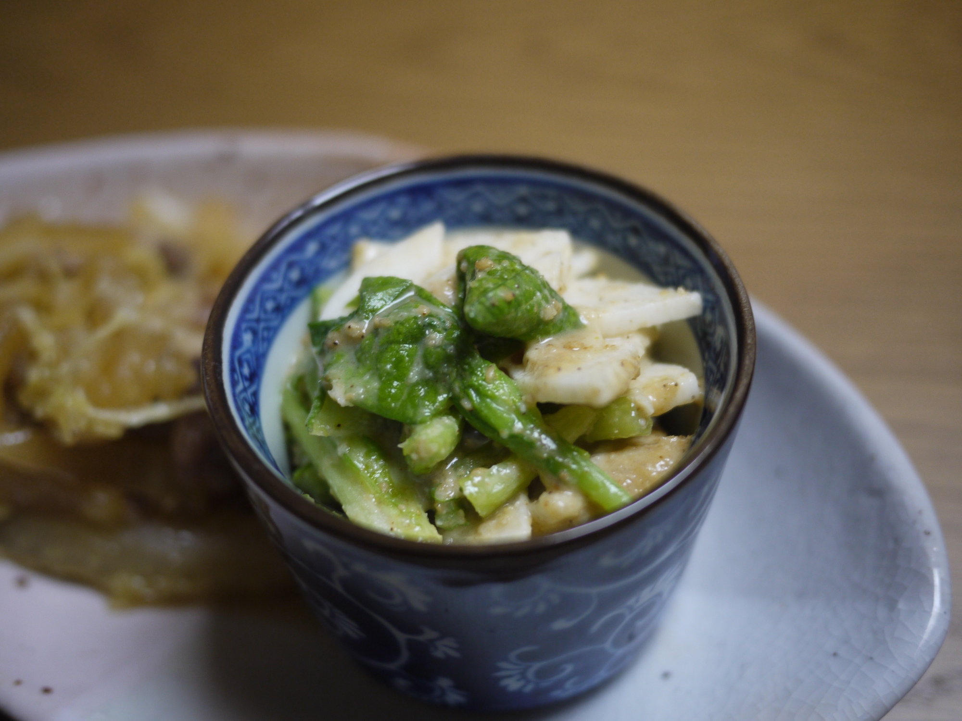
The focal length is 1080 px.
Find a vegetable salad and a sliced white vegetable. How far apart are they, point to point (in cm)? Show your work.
Vegetable salad: at (484, 387), depth ~ 15.0 cm
Sliced white vegetable: at (580, 367), depth ~ 14.7 cm
Difference across the image ~ 1.3 cm
Depth difference = 15.0 - 14.7 = 0.3 cm
Distance = sqrt(difference across the image**2 + depth difference**2) = sqrt(1.3**2 + 0.3**2) = 1.3 cm
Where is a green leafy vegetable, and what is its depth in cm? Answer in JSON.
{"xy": [527, 429], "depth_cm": 14.8}
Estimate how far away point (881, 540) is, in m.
0.174
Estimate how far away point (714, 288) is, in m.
0.165
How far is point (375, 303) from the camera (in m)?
0.159
